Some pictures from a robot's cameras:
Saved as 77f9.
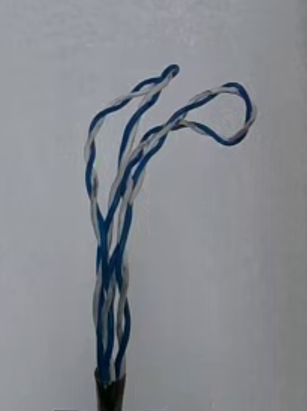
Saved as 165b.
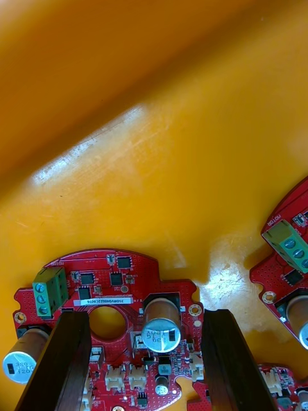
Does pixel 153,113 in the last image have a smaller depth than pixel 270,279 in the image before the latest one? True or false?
True.
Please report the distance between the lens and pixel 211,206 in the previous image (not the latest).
188 mm.
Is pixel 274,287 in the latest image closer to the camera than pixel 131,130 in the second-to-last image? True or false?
True.
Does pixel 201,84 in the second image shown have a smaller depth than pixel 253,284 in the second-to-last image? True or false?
True.
